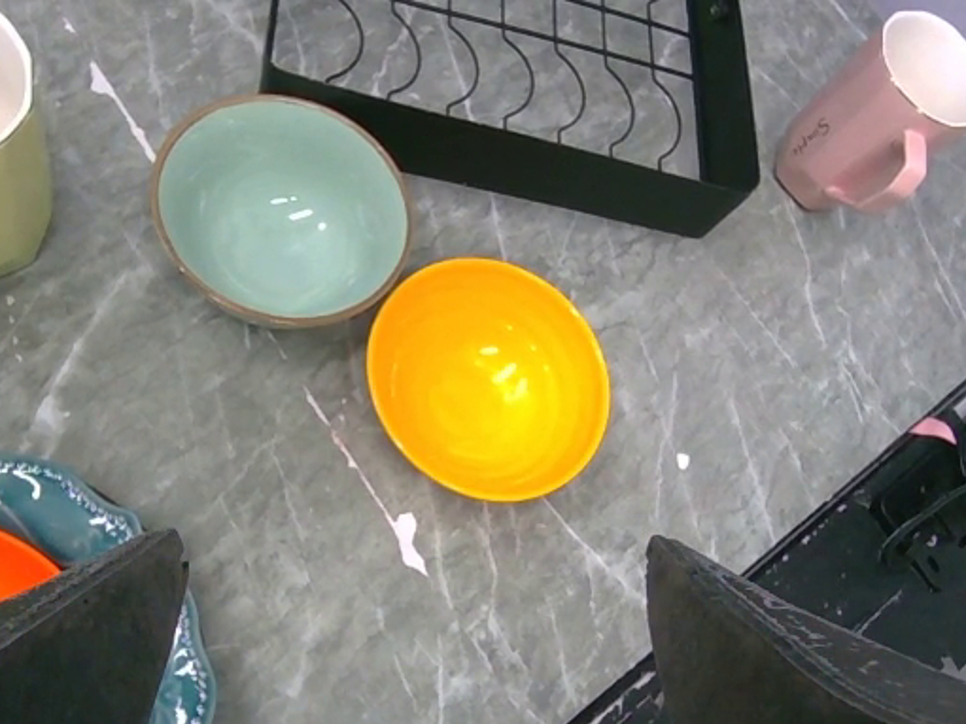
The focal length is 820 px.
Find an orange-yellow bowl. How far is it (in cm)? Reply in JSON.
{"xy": [486, 363], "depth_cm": 43.1}
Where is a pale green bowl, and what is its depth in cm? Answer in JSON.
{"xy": [275, 188], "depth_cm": 40.8}
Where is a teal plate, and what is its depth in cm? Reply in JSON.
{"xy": [12, 492], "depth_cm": 32.6}
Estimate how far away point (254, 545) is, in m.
0.392
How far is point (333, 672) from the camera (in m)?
0.387
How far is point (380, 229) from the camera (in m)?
0.403
